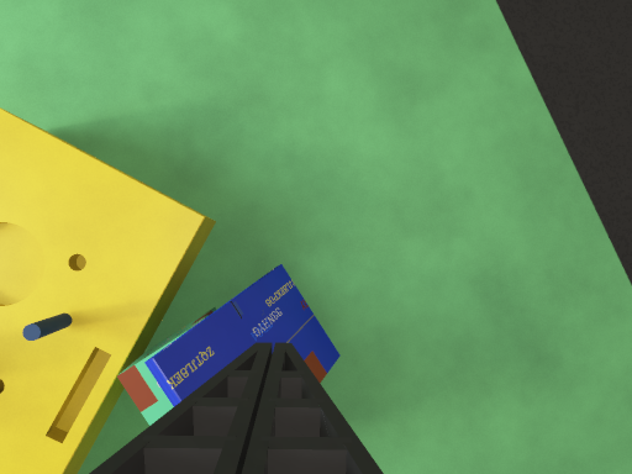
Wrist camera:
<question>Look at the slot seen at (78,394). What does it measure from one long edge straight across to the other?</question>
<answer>0.9 cm</answer>
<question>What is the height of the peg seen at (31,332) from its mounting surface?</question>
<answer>3.1 cm</answer>
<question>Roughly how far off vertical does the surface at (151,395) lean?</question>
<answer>90 deg</answer>
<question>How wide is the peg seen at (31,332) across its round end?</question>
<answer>0.7 cm</answer>
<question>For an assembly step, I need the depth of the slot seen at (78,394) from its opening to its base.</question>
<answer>1.1 cm</answer>
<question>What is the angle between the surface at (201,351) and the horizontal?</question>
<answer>51 deg</answer>
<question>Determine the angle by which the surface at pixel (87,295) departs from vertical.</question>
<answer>90 deg</answer>
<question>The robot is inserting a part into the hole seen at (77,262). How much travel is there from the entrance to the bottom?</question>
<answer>0.9 cm</answer>
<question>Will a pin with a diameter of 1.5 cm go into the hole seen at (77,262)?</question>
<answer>No</answer>
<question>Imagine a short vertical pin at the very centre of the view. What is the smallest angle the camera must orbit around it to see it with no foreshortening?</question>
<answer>84 deg</answer>
